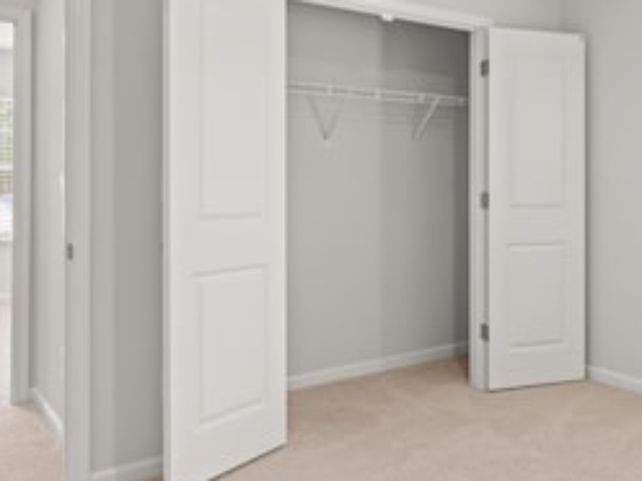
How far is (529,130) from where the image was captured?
4.37 metres

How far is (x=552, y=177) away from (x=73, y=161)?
8.40ft

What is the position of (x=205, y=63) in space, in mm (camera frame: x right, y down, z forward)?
(-445, -723, 3260)

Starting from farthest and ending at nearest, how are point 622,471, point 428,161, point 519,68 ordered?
point 428,161 → point 519,68 → point 622,471

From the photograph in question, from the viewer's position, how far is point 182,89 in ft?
10.4

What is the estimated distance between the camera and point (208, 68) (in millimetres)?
3272

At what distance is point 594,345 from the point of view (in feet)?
14.9

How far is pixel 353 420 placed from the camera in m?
4.06

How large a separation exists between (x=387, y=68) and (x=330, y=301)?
4.92ft

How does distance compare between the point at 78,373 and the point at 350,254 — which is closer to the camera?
the point at 78,373

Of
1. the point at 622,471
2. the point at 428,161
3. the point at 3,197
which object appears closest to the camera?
the point at 622,471

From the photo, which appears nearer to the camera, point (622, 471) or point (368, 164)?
point (622, 471)

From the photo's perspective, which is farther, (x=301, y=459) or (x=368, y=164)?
(x=368, y=164)

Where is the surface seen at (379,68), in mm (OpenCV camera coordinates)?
(375, -1090, 4879)

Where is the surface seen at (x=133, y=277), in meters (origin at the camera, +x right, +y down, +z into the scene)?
(-0.73, 0.14, 3.41)

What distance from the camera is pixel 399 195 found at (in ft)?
16.6

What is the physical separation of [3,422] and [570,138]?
3.36m

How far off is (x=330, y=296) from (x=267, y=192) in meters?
1.43

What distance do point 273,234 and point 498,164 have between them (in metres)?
1.47

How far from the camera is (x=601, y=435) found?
11.8 ft

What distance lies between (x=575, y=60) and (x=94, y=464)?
322 cm

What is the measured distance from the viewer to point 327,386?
4.75 meters

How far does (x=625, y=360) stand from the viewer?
433cm
